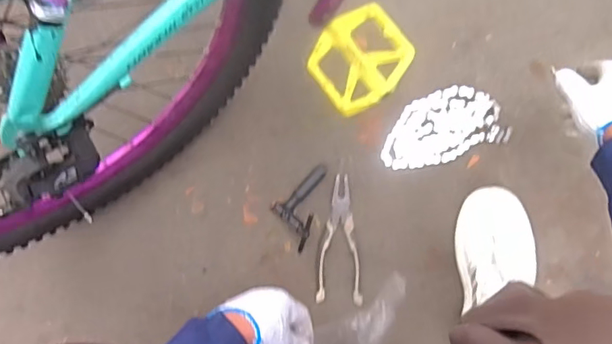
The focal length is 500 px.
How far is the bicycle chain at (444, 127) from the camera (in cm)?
76.1
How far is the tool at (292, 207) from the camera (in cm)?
76.3
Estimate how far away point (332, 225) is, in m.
0.77
